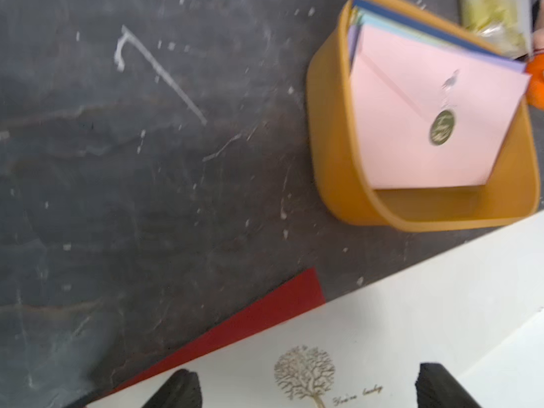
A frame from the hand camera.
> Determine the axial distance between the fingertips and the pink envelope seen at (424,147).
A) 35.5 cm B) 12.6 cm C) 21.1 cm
C)
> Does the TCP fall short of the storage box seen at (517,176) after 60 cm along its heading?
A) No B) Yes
A)
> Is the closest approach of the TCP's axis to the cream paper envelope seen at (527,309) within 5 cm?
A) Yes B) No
B)
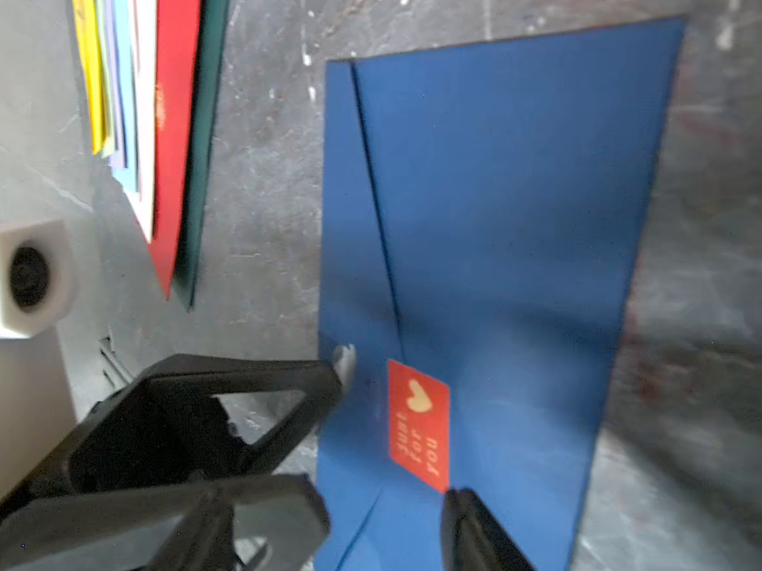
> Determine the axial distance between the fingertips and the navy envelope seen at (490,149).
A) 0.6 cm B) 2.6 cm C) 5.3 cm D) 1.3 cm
C)
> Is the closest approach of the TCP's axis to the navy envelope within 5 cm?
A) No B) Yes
A)
